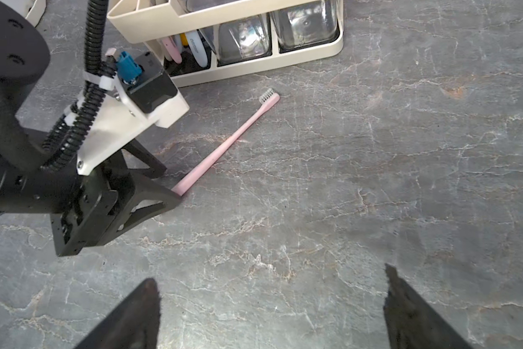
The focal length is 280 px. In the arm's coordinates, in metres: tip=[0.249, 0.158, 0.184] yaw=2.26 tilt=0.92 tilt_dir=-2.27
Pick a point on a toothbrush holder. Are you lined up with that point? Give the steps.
Toothbrush holder: pixel (236, 8)
Going straight down, the gripper lands at: (316, 287)
Offset right in the picture: about -0.055 m
Offset up in the picture: about 0.223 m
Picture right, in the arm's axes = (cos(yaw), sin(yaw)) = (cos(2.26), sin(2.26)) = (-0.636, 0.772)
Picture up, in the arm's axes = (-sin(yaw), cos(yaw)) = (-0.772, -0.636)
Move = offset right * picture right + offset up * picture up = -0.055 * (-0.636, 0.772) + 0.223 * (-0.772, -0.636) = (-0.137, -0.184) m
New position = tip + move = (0.249, 0.158) + (-0.137, -0.184) = (0.112, -0.026) m
Distance to move = sqrt((-0.137)^2 + (-0.184)^2) = 0.229 m
Lined up (within 0.02 m)? 0.229 >= 0.02, so no
